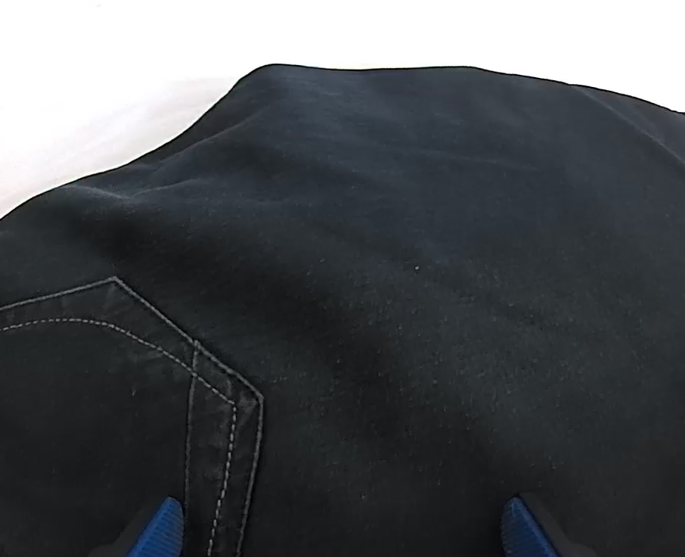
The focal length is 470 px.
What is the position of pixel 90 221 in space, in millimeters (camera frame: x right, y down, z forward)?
(-105, -28, 173)

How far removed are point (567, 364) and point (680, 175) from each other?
0.147 metres

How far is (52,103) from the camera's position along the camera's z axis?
25.6 cm

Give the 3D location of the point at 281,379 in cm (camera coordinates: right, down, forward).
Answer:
(-1.9, 3.1, 14.1)

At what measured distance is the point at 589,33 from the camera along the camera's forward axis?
38.1 cm

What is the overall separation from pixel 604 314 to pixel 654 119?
164mm

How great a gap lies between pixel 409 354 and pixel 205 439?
6.9 cm

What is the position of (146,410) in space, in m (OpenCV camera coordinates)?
(-0.064, 0.041, 0.136)

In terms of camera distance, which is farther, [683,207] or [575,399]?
[683,207]

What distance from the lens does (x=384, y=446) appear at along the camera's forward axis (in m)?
0.129

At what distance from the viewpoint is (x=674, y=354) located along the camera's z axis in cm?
14.4

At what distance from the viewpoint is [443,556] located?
11.3 centimetres

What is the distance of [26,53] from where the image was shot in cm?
30.1

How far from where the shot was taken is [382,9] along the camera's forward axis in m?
0.345

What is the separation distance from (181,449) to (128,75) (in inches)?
10.25

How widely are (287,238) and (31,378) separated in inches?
4.28

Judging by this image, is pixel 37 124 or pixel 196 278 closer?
pixel 196 278

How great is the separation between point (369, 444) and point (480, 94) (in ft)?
0.592

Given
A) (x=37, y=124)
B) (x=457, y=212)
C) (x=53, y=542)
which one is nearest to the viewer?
(x=53, y=542)

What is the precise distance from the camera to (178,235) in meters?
0.166

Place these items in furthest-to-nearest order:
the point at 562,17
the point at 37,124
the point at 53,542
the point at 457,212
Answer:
1. the point at 562,17
2. the point at 37,124
3. the point at 457,212
4. the point at 53,542

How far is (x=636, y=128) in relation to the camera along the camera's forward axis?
21.2cm
